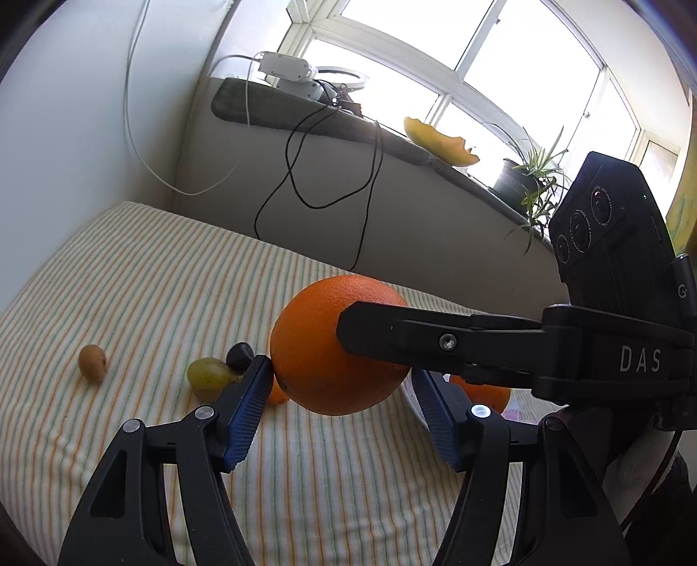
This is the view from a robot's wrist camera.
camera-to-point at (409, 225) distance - 54.8 cm.
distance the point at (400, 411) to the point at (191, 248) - 28.5 cm.
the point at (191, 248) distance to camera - 27.3 cm.
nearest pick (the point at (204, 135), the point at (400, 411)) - The point at (400, 411).
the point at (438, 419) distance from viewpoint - 7.8 cm.
